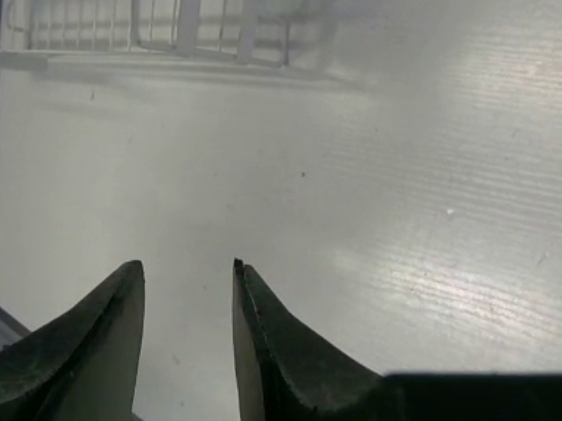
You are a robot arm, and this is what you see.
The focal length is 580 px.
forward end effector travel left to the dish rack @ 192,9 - 235 mm
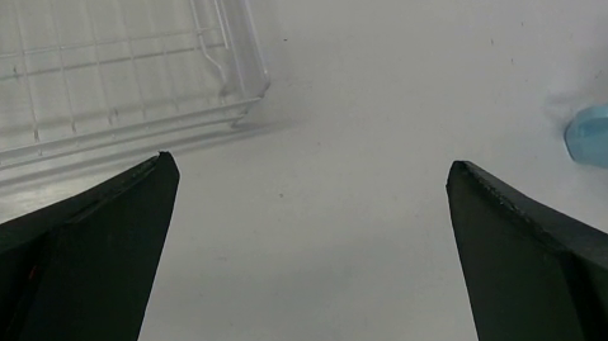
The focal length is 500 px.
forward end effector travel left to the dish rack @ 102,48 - 239 mm
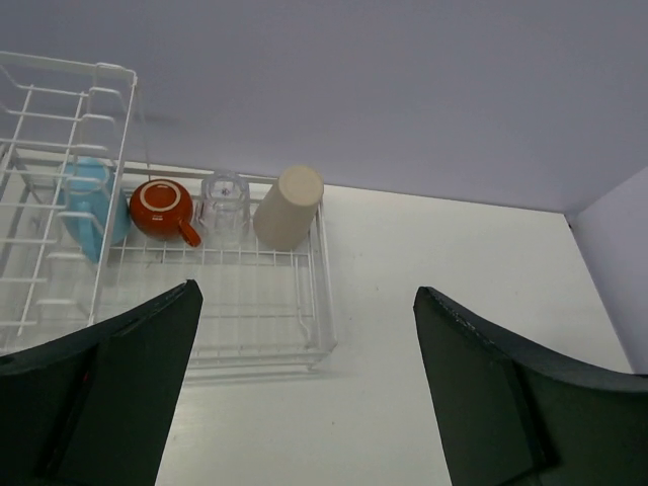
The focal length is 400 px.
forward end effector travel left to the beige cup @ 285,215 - 283 mm
